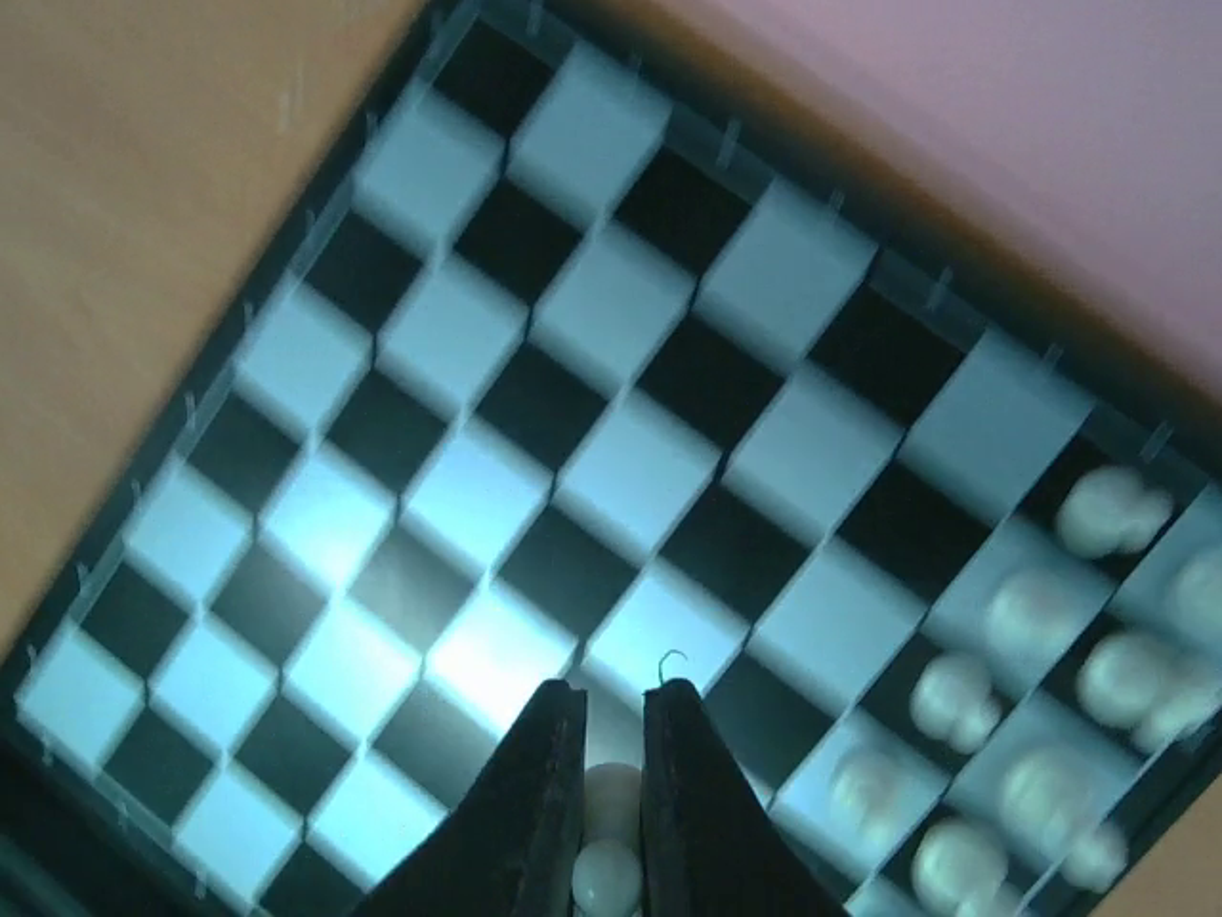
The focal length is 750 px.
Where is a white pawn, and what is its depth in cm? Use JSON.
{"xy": [1110, 514], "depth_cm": 18.0}
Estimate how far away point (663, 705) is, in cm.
8.0
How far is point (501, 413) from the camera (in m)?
0.202
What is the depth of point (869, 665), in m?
0.191
